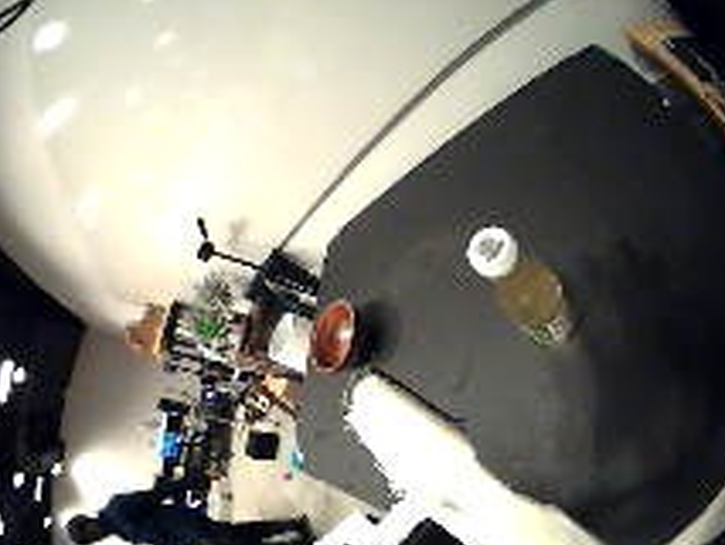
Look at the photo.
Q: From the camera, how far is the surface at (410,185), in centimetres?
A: Approx. 82 centimeters.
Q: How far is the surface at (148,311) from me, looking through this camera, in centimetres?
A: Approx. 206 centimeters.
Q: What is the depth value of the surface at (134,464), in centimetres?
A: Approx. 310 centimeters.
